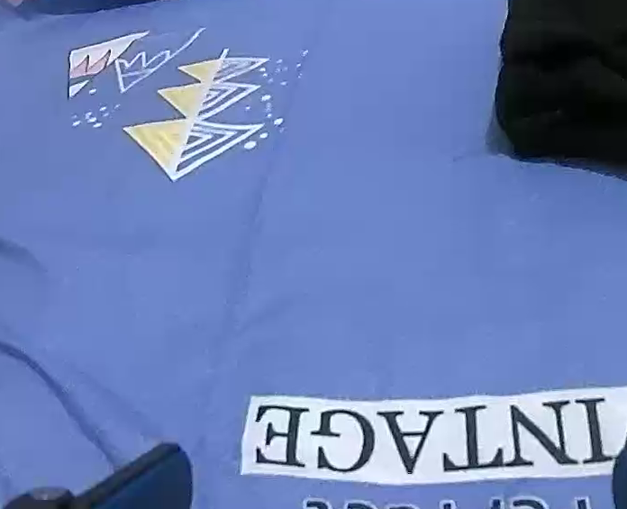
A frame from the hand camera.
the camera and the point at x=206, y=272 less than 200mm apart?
No.
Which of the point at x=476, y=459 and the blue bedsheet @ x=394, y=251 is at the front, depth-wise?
The point at x=476, y=459.
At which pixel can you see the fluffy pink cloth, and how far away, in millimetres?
I can't find the fluffy pink cloth in this picture.
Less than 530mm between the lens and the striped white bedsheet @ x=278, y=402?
The camera can't see the striped white bedsheet from here.
